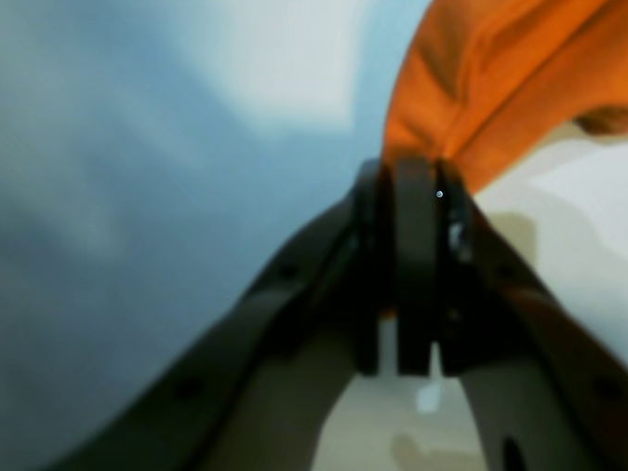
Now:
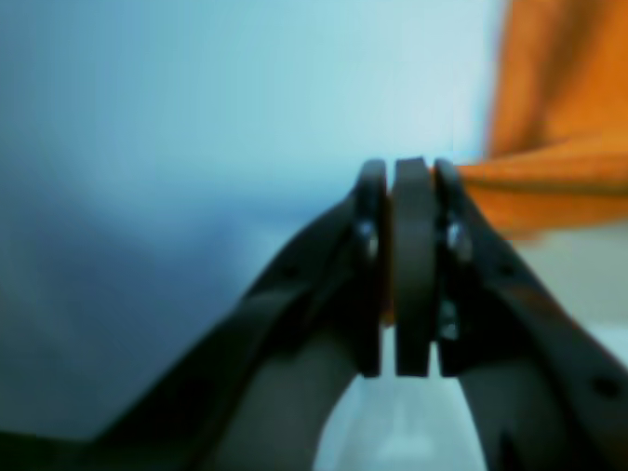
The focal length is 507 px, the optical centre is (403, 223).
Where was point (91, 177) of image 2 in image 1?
out of view
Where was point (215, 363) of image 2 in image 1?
on the gripper
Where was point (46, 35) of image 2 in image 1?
out of view
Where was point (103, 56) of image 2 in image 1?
out of view
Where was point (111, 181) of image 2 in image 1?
[5, 305]
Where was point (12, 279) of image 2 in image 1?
out of view
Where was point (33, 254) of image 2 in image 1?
out of view
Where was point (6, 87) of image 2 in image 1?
out of view
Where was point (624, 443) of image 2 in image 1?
on the gripper
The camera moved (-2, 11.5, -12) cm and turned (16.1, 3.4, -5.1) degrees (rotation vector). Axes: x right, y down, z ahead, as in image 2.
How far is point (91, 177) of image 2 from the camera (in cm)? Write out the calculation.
Match in image 1: out of view, so can't triangulate
Depth by eye ≈ 33.8 cm
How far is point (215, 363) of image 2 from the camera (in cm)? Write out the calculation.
Match in image 1: it moves with the camera, so can't triangulate
Depth by eye ≈ 6.6 cm
